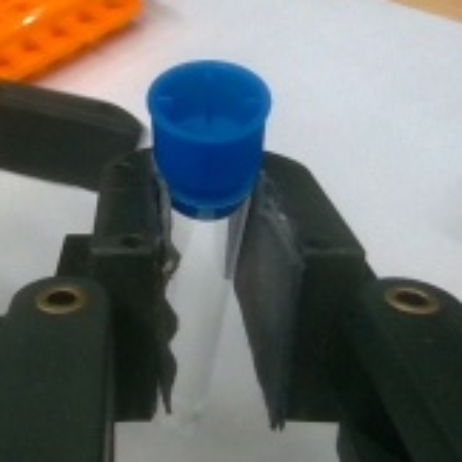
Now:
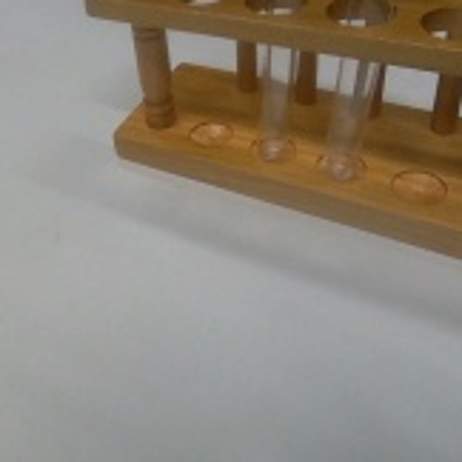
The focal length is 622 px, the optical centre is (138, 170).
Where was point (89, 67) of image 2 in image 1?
[426, 172]
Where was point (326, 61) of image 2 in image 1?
out of view
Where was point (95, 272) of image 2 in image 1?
out of view
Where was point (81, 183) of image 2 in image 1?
hidden
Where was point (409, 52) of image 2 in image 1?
out of view
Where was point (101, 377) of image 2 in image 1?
out of view
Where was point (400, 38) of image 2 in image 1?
out of view
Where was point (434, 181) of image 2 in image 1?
out of view
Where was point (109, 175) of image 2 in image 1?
out of view
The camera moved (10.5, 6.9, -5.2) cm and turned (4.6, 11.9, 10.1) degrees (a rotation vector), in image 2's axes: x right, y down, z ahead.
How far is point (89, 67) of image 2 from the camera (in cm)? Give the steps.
Match in image 1: (426, 172)
Lens distortion: small
Without the rotation = (426, 172) rotated by (-4.6, -11.9, -10.1) degrees = (282, 184)
Disparity in x = 282 - 89 = 193 px
Pixels from centre = 282 - 138 = 144 px
Depth = (focal length * move right - pixels from centre * move ahead) / disparity = (622 * 10.5 - 144 * (-5.2)) / 193 = (6531 - (-748.8)) / 193 = 7279.8 / 193 = 37.7 cm
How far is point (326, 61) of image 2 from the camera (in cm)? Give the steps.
Match in image 1: out of view, so can't triangulate
Depth by eye ~ 34.0 cm
